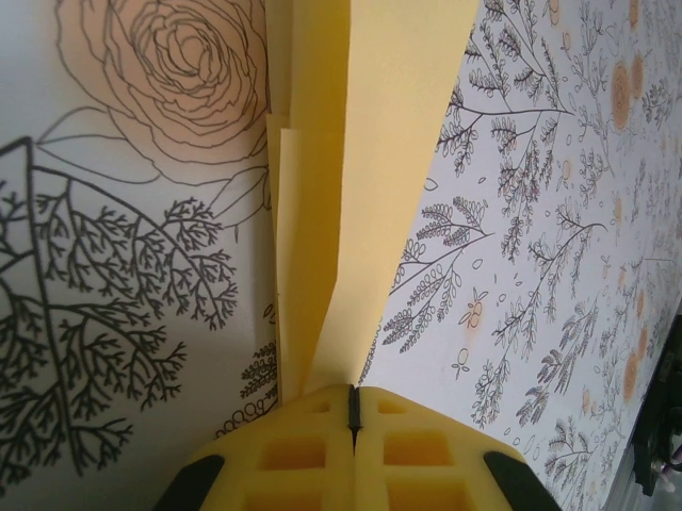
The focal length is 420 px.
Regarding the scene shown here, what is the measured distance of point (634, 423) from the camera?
33.1 centimetres

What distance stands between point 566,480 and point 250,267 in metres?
0.23

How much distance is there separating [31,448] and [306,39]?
0.08m

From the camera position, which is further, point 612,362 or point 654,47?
point 654,47

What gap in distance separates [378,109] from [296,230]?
0.03 meters

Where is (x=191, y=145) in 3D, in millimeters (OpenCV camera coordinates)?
(-26, -18, 69)

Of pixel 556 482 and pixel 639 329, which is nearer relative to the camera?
pixel 556 482

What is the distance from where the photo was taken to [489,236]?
5.57 inches

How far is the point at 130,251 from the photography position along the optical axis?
6.3 cm

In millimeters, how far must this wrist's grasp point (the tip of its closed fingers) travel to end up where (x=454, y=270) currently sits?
55

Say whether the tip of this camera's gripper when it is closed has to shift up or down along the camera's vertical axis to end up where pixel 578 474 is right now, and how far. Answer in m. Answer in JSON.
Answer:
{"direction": "down", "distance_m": 0.089}

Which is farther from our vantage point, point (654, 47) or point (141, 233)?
point (654, 47)

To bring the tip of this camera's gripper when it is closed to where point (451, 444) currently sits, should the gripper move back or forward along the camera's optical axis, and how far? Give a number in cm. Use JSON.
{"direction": "back", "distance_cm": 2.8}

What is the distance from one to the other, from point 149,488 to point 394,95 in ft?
0.28

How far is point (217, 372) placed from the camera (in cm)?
7.5

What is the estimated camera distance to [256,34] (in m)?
0.08

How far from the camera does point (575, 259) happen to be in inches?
8.08

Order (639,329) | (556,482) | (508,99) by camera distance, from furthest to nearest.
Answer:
1. (639,329)
2. (556,482)
3. (508,99)

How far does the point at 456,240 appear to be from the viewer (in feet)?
0.42

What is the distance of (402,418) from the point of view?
0.242 ft

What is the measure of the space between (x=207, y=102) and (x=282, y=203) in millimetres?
22

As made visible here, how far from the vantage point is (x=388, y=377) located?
0.358 ft

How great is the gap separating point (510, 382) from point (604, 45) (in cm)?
18.3

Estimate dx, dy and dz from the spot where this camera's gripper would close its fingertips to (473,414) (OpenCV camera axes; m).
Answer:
(0.043, 0.021, 0.049)

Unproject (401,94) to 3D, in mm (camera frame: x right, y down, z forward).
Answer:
(11, -33, 84)

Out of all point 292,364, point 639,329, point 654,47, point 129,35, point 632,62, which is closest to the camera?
point 129,35

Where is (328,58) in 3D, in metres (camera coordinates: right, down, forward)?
(-0.003, -0.036, 0.075)
